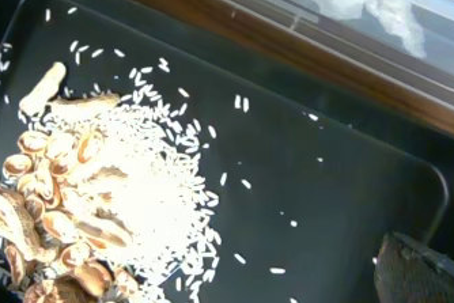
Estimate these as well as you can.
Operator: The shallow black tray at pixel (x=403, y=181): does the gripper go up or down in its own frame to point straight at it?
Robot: down
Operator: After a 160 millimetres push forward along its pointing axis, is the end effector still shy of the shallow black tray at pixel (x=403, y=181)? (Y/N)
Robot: N
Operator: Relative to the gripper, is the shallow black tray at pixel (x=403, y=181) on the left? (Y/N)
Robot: N
